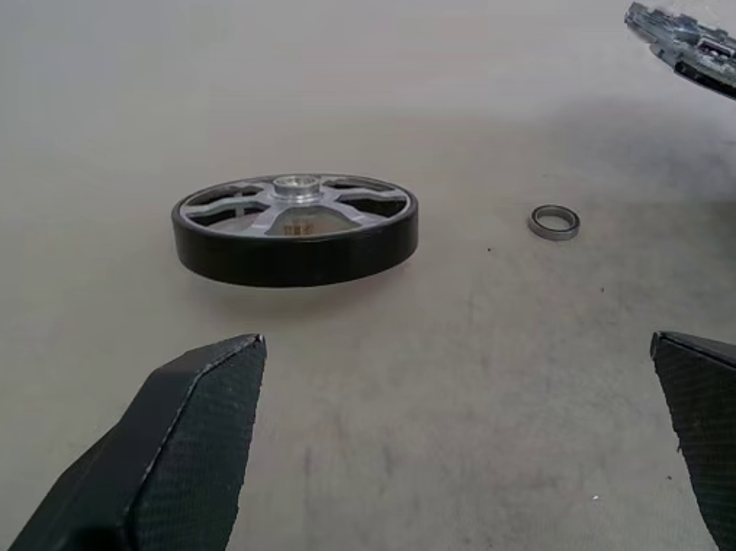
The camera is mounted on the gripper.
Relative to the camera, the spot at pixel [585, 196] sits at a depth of 24 centimeters.
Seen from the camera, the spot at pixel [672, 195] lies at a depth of 24 centimeters.
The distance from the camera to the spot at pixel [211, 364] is 8 centimeters.
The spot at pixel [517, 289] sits 20 centimeters from the camera.
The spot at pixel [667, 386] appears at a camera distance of 10 centimeters.
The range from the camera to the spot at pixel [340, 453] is 15 centimeters.
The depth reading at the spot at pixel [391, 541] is 13 centimeters.
